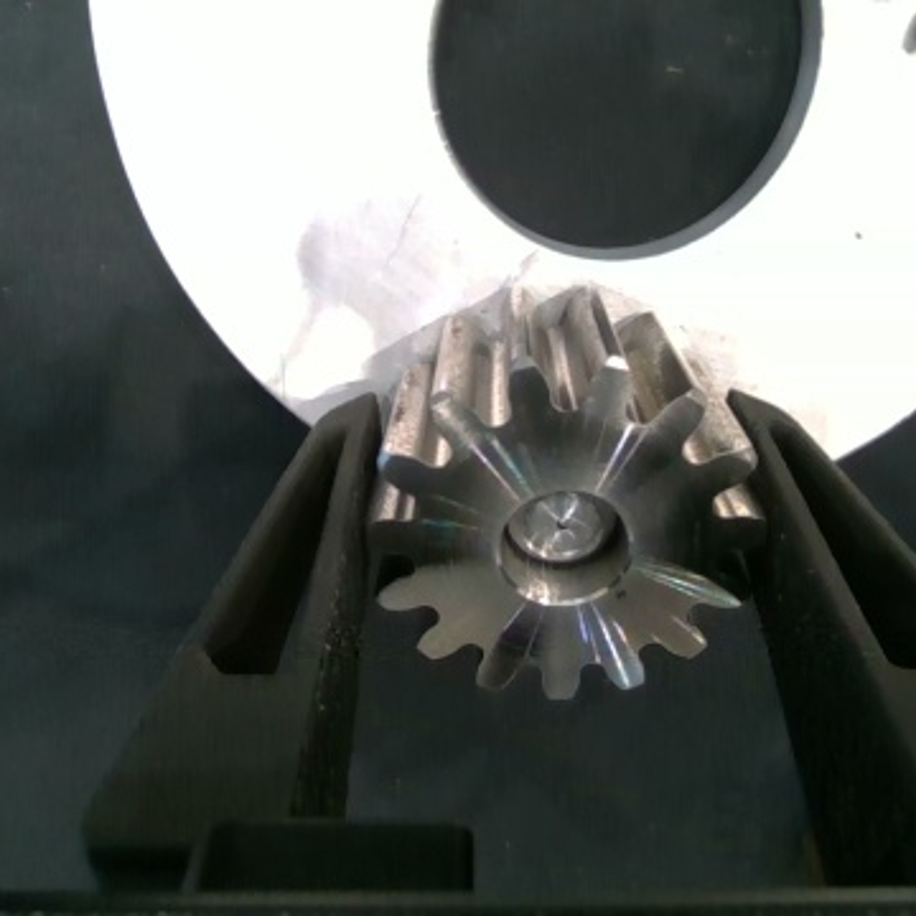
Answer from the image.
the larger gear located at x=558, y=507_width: 45 millimetres.
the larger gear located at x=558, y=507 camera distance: 105 millimetres.
